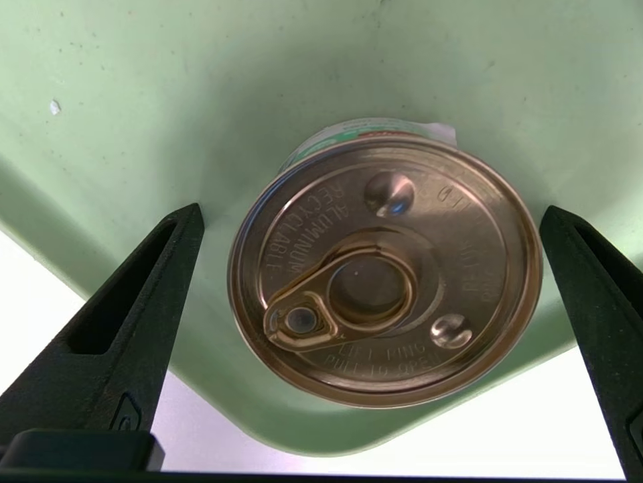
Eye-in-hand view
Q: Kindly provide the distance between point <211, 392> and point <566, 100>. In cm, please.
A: 12.9 centimetres
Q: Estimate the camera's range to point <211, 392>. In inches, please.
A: 5.5 inches
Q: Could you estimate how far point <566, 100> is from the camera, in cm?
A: 10.1 centimetres
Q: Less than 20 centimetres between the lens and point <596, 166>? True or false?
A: True
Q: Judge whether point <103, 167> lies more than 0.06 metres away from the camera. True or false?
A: True
